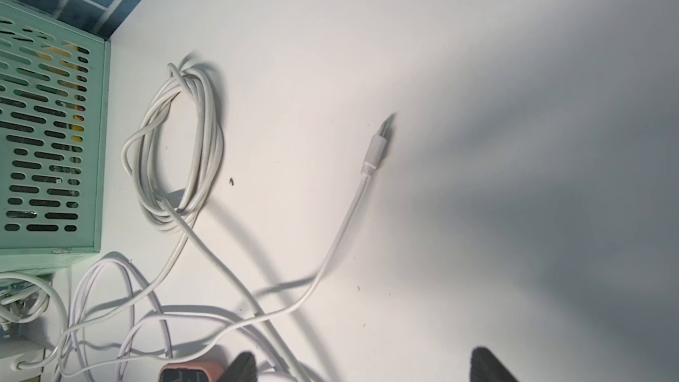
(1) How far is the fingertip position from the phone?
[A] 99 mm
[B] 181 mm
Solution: B
